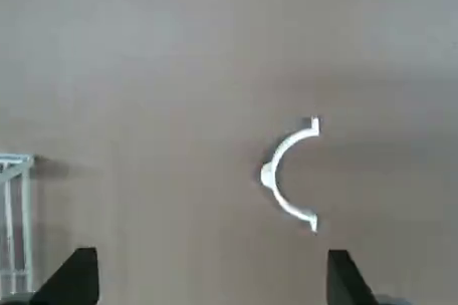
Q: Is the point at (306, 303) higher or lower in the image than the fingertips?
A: lower
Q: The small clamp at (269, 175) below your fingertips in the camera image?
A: no
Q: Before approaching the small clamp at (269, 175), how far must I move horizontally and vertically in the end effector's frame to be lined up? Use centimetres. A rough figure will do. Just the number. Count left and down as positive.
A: (-5, 5)
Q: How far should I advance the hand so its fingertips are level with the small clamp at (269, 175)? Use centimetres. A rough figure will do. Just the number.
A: 35
